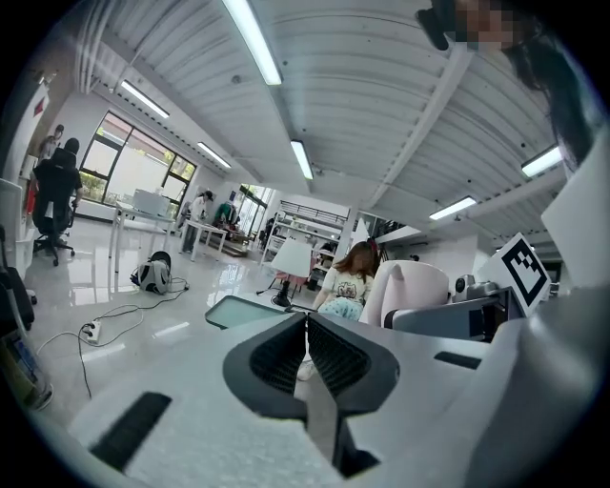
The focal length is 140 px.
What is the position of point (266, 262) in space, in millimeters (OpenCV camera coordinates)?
(-1049, 511, 3757)

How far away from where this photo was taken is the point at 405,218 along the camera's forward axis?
3.96 meters

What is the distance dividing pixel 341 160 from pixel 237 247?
13.038ft

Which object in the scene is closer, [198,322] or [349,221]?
[198,322]

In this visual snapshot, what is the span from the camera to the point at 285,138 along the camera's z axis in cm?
245.9

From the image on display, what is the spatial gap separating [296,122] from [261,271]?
337.9 cm

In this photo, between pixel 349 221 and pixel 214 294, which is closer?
pixel 214 294

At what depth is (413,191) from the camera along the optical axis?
267.0 centimetres

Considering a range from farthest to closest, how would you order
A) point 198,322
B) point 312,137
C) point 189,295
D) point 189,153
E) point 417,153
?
point 189,153, point 312,137, point 417,153, point 189,295, point 198,322

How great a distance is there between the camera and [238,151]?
3259mm

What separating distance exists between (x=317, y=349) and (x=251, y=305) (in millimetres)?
630

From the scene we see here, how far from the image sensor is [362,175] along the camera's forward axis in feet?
9.36

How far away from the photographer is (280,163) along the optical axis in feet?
11.30

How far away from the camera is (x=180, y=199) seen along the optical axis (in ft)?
12.90

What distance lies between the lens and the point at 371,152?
7.051ft

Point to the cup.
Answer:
(412,291)

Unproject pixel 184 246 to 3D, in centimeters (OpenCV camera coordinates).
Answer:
(-277.7, 6.6, 274.1)

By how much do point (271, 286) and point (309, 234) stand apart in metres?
1.91
